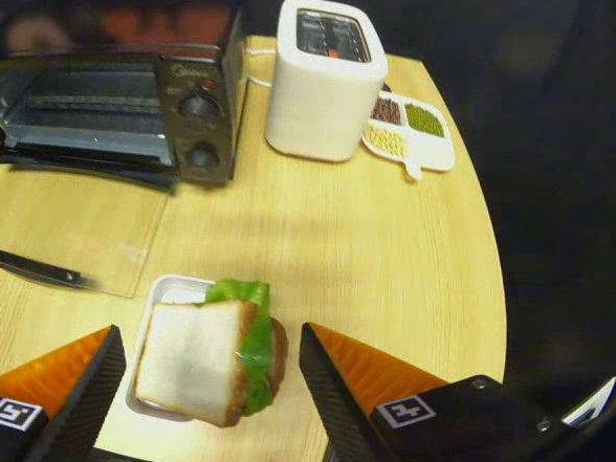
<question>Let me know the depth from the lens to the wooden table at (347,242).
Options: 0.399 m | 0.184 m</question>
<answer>0.399 m</answer>
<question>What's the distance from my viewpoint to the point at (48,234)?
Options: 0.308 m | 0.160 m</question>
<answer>0.308 m</answer>
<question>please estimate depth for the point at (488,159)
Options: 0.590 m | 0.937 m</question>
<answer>0.937 m</answer>
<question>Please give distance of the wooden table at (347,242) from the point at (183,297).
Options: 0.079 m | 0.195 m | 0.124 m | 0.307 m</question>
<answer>0.195 m</answer>
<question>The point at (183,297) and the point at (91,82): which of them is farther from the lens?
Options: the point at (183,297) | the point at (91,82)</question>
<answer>the point at (91,82)</answer>
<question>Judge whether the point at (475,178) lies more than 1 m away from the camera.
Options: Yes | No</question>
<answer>No</answer>
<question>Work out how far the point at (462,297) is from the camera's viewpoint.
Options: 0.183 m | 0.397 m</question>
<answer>0.397 m</answer>
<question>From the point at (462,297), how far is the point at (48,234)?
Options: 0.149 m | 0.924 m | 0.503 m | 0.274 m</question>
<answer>0.503 m</answer>
